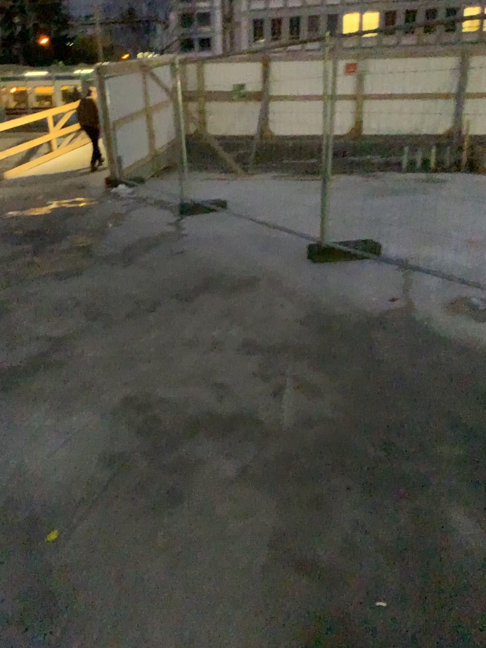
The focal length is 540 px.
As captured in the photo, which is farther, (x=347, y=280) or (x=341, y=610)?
(x=347, y=280)

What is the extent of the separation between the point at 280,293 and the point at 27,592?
2916 mm

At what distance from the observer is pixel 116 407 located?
9.07 feet

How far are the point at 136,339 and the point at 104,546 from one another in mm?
1760

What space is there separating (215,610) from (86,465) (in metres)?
0.93

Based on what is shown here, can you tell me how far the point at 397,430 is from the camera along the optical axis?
100 inches

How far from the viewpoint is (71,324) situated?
379 cm

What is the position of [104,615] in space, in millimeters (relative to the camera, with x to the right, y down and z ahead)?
(-429, 927, 1663)

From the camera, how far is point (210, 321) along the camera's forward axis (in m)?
3.78

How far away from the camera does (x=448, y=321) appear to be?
3.69m

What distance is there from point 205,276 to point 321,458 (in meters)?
2.61

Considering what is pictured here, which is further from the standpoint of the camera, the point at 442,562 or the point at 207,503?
the point at 207,503

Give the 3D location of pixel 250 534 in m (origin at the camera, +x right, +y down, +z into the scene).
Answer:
(0.03, 0.80, 1.96)

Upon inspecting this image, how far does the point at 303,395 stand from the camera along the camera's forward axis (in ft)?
9.36

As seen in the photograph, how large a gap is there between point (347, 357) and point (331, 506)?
129 centimetres

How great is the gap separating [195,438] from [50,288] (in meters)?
2.53

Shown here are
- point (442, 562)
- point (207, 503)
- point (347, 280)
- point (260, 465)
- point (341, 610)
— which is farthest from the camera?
point (347, 280)

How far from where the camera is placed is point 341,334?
11.6 ft

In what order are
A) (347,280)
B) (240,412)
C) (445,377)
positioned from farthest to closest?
1. (347,280)
2. (445,377)
3. (240,412)

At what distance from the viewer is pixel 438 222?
13.8 feet

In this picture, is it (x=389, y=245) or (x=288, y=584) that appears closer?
(x=288, y=584)

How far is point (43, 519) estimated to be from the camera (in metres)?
2.05

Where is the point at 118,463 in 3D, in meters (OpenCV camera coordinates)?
(-0.54, 0.64, 2.35)
